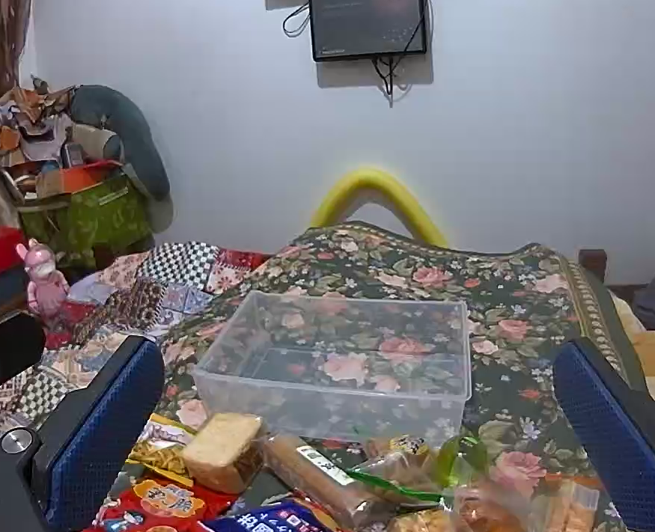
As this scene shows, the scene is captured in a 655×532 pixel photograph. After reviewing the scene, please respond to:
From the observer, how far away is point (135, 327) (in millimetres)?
1048

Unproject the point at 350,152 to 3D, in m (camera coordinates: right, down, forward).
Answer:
(0.083, -0.413, 1.652)

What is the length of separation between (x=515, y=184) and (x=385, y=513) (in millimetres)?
1446

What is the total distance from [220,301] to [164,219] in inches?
54.13

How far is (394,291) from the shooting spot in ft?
2.355

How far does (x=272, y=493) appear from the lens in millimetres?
368

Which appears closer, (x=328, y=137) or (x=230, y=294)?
(x=230, y=294)

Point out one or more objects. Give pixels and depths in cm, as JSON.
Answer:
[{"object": "box", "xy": [341, 370], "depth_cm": 52.7}]

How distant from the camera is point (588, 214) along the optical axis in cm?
150.3

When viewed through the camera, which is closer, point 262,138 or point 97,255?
point 97,255

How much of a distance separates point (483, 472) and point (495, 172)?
4.505 feet

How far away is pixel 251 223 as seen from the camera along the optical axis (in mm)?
1878

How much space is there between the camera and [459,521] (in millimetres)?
284

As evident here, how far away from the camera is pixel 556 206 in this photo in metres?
1.527

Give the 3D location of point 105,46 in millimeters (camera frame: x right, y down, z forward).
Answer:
(-1016, -948, 1737)

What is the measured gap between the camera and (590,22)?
3.996 feet

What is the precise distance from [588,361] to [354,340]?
1.529 ft

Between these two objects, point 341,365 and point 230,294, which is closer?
point 341,365
